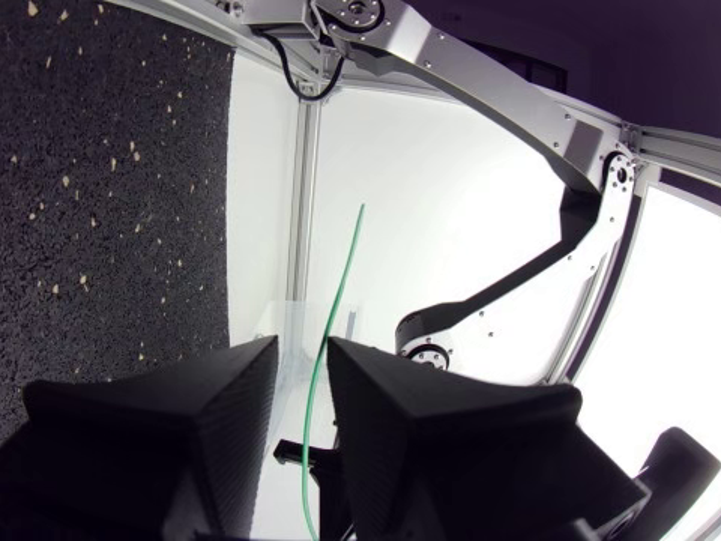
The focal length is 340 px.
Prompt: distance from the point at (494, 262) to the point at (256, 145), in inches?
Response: 22.5 in

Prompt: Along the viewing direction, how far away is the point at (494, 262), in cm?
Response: 74.4 cm

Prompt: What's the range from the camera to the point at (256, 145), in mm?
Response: 420 mm

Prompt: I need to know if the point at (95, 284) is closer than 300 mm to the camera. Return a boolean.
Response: True

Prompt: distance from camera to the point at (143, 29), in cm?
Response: 13.9 cm

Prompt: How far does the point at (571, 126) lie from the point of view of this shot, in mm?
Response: 268 mm

